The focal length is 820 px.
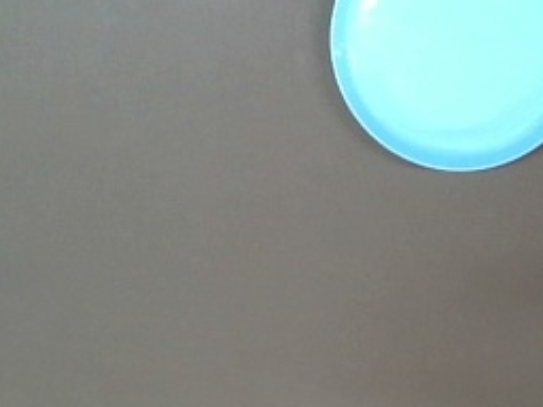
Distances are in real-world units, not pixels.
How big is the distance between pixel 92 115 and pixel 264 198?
0.143m

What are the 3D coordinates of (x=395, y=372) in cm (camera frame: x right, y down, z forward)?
(9.8, 13.3, 63.9)

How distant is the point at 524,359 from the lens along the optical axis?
24.30 inches

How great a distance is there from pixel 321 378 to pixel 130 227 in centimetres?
19.0

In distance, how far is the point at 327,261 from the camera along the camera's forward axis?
63.3cm

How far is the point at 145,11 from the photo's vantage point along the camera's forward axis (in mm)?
624

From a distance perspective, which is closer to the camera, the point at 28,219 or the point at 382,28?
the point at 382,28

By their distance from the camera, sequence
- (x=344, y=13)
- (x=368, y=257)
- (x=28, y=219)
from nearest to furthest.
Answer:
(x=344, y=13) < (x=368, y=257) < (x=28, y=219)

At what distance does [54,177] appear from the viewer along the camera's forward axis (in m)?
0.662

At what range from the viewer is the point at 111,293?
0.671m

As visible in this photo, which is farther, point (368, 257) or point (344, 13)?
point (368, 257)

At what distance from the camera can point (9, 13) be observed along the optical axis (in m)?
0.644

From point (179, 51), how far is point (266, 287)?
189 millimetres

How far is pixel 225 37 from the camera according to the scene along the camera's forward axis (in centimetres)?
61.6

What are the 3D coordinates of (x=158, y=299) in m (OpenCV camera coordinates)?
(-0.087, 0.076, 0.665)

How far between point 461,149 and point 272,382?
0.783 feet

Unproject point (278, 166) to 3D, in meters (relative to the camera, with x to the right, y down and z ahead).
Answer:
(0.007, -0.028, 0.626)

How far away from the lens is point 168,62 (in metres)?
0.628

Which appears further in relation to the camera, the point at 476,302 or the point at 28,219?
the point at 28,219

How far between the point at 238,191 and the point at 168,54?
0.114 metres

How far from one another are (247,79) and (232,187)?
0.082 meters

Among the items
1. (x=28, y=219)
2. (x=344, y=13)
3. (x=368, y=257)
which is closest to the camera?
(x=344, y=13)

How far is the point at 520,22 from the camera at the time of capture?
0.568 meters
